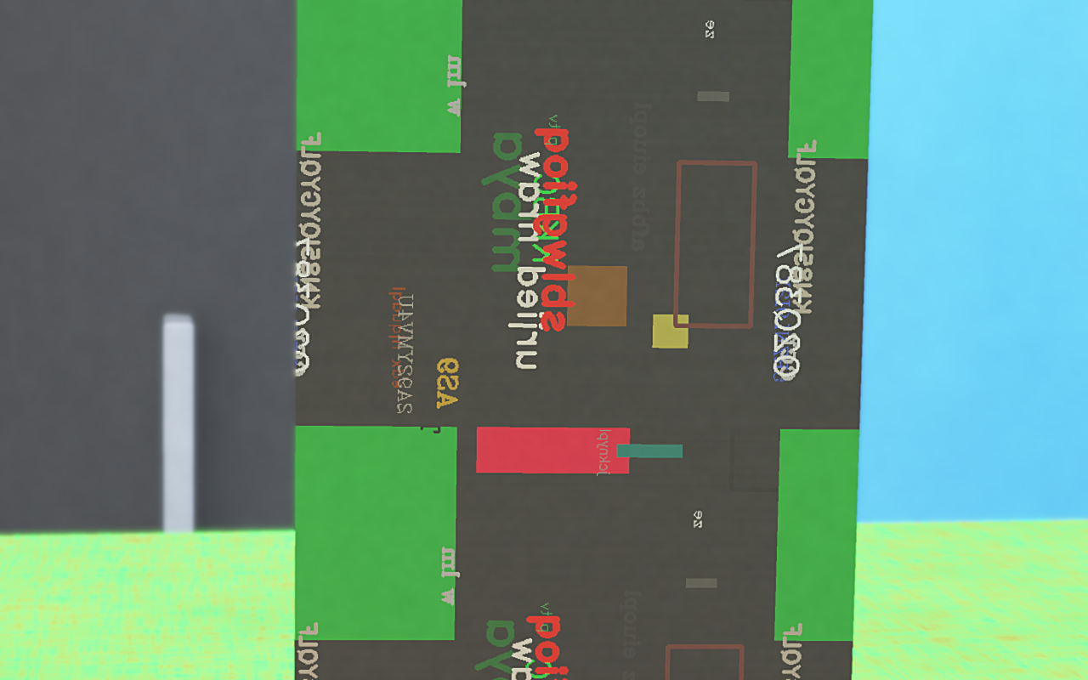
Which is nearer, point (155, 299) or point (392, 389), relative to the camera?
point (392, 389)

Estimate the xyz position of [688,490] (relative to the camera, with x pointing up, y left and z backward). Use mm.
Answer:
(-25, -24, -380)

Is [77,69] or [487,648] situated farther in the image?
[77,69]

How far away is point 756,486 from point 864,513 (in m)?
2.054

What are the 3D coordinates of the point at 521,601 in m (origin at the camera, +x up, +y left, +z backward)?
(-0.043, 0.004, -0.380)

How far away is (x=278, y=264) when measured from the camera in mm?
3534

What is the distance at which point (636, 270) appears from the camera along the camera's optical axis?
0.375m

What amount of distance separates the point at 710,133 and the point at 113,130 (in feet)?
11.119

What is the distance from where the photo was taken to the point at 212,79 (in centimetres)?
356.7

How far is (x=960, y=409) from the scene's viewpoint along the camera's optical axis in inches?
94.95

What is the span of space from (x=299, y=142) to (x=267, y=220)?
3.194 metres

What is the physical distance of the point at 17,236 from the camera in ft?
12.458

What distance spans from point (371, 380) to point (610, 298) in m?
0.041

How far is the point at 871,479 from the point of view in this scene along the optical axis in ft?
7.890

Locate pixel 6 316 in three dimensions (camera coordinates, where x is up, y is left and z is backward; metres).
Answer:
(0.038, 0.883, -3.825)

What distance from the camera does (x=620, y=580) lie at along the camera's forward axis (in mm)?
381

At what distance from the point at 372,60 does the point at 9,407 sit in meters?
3.577

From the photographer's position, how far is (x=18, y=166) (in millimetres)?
3783

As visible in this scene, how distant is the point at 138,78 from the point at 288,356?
0.508 metres

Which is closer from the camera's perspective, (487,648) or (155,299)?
(487,648)

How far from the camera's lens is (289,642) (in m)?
0.584
